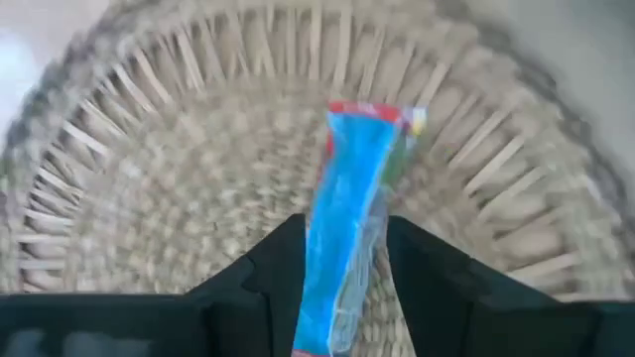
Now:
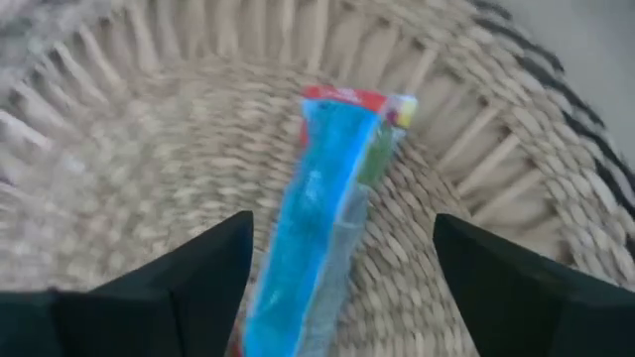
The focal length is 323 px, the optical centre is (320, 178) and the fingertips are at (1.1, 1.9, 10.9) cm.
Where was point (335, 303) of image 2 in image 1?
[362, 287]
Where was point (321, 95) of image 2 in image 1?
[346, 107]
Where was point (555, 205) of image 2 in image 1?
[552, 201]
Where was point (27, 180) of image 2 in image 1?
[92, 185]
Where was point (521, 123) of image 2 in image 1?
[522, 130]
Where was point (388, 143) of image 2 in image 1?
[403, 150]
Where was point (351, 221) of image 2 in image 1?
[374, 216]
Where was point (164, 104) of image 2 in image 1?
[208, 117]
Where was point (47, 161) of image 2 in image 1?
[108, 167]
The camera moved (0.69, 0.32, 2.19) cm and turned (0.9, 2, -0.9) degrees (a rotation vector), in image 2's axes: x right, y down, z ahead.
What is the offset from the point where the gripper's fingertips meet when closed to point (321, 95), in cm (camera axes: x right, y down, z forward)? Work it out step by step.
Same point in image 1: (346, 107)
Lens distortion: small
Corrected for the turn = (346, 107) rotated by (-0.9, -2, 0.9) degrees = (336, 113)
Shift in y = 113 − 95 = 18 px
Pixels from centre = 113 − 178 = -65 px
Depth = (focal length × move down − pixels from centre × move ahead) ÷ shift = (323 × 0.32 − (-65) × 2.19) ÷ 18 = (103.36 − (-142.35)) ÷ 18 = 245.71 ÷ 18 = 13.7 cm
Right of the camera = (x − centre x) × depth ÷ focal length = (321 − 320) × 13.7 ÷ 323 = 0.0 cm
Down from the camera = (y − centre y) × depth ÷ focal length = (95 − 178) × 13.7 ÷ 323 = -3.5 cm
Offset = (right, down, depth) − fingertips = (0.0, -3.5, 13.7) − (1.1, 1.9, 10.9) = (-1.1, -5.4, 2.8) cm
Between the fingers? no
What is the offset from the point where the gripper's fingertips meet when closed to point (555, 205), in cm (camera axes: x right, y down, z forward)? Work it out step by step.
Same point in image 1: (552, 201)
Lens distortion: small
Corrected for the turn = (552, 201) rotated by (-0.9, -2, 0.9) degrees = (535, 209)
Shift in x = 535 − 555 = -20 px
Pixels from centre = 535 − 320 = 215 px
Depth = (focal length × move right − pixels from centre × move ahead) ÷ shift = (323 × 0.69 − 215 × 2.19) ÷ (-20) = (222.87 − 470.85) ÷ (-20) = -247.98 ÷ (-20) = 12.4 cm
Right of the camera = (x − centre x) × depth ÷ focal length = (555 − 320) × 12.4 ÷ 323 = 9.0 cm
Down from the camera = (y − centre y) × depth ÷ focal length = (205 − 178) × 12.4 ÷ 323 = 1.0 cm
Offset = (right, down, depth) − fingertips = (9.0, 1.0, 12.4) − (1.1, 1.9, 10.9) = (7.9, -0.9, 1.5) cm
Between the fingers? no
